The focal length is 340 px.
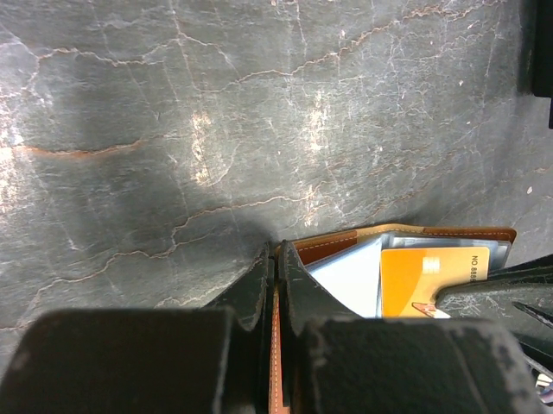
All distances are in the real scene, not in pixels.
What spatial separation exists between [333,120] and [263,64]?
0.041 meters

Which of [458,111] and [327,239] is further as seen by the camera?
[458,111]

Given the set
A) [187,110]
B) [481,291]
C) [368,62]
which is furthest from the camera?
[481,291]

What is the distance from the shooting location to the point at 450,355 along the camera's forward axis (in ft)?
0.103

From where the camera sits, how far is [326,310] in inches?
3.13

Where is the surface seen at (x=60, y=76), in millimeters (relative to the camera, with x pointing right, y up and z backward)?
(-64, 38, -97)

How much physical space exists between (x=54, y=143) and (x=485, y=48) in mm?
210

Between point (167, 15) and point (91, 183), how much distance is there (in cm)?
5.9

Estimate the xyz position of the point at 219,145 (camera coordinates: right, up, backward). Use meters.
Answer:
(-0.023, 0.023, -0.127)

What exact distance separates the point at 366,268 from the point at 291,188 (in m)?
0.065

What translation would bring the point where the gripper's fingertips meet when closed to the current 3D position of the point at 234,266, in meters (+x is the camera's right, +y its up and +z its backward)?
(-0.018, -0.006, 0.002)

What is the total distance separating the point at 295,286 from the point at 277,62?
84 mm

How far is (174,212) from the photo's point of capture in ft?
0.413

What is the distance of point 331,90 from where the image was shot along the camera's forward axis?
14.4cm

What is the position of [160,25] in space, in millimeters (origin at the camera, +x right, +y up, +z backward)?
(-38, 57, -105)

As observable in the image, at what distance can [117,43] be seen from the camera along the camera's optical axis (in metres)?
0.101

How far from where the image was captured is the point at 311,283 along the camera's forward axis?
9.9 centimetres

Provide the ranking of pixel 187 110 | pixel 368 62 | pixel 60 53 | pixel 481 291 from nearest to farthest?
pixel 60 53 < pixel 187 110 < pixel 368 62 < pixel 481 291

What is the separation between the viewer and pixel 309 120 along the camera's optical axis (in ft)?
0.469

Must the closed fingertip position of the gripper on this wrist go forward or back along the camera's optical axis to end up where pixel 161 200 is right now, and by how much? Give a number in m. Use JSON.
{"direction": "back", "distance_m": 0.027}

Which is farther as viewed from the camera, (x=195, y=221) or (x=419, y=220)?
(x=419, y=220)

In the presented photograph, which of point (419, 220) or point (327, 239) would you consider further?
point (419, 220)

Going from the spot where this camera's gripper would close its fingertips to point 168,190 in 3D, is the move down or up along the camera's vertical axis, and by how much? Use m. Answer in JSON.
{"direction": "up", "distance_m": 0.026}

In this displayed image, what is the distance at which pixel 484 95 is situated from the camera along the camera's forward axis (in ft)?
0.646

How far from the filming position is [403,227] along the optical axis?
193 millimetres

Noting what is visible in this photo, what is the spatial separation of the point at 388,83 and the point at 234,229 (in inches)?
3.88

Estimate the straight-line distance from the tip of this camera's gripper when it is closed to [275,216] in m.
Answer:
0.016
